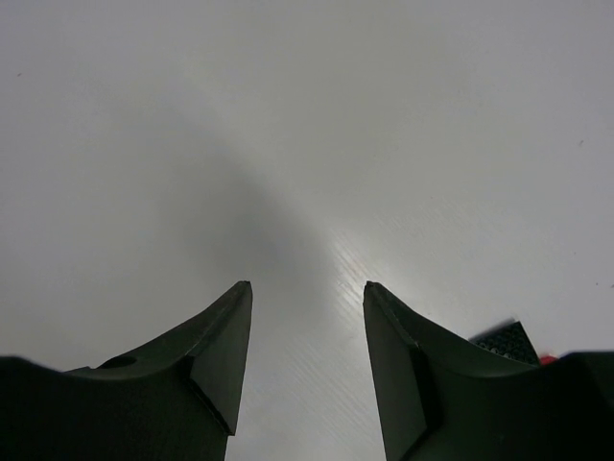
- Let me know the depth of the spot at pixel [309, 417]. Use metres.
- About 0.333 metres.
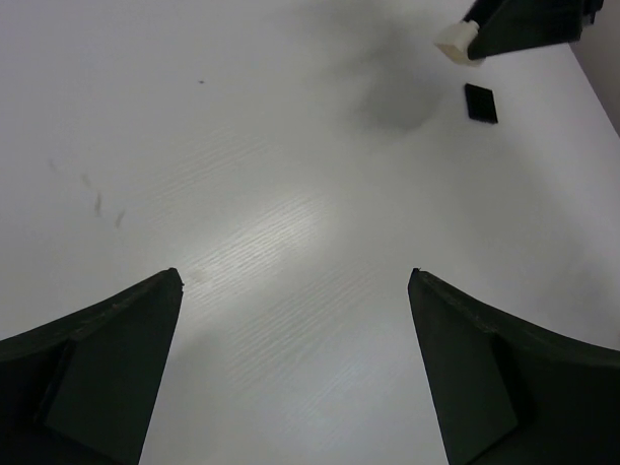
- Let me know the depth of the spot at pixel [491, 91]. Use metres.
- About 0.525 metres.
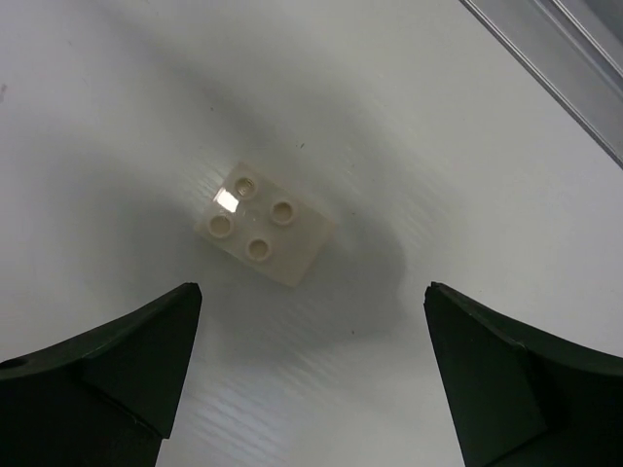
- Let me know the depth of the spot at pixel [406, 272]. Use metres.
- About 0.173 metres.
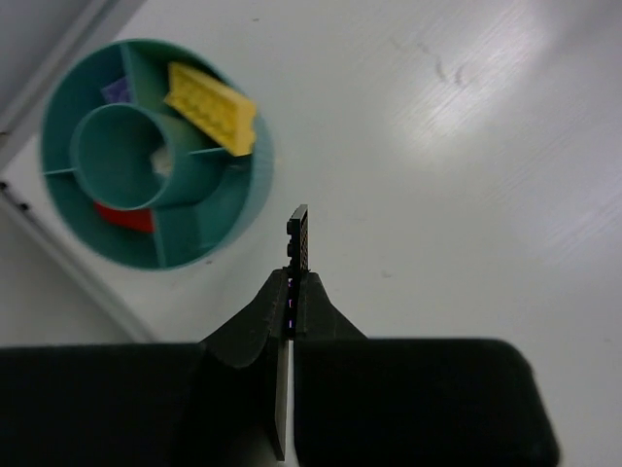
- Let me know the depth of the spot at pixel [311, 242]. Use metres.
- About 0.339 metres.
